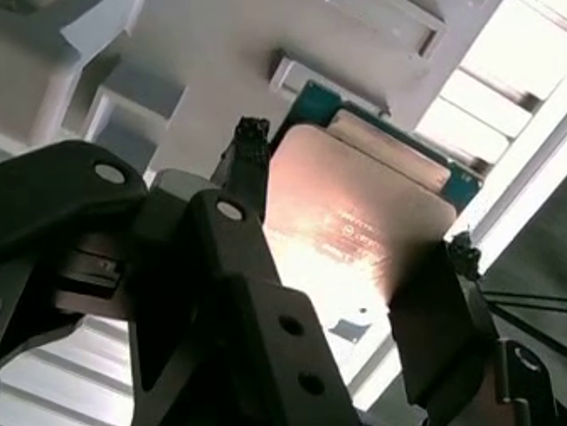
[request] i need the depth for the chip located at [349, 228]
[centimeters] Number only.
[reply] 15.0
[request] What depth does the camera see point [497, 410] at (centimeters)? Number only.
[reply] 10.2
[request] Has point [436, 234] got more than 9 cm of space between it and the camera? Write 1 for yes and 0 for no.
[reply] 1
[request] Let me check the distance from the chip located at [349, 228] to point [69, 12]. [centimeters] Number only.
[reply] 12.0
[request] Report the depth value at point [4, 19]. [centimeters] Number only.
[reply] 18.4
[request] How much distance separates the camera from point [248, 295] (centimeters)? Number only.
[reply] 8.6
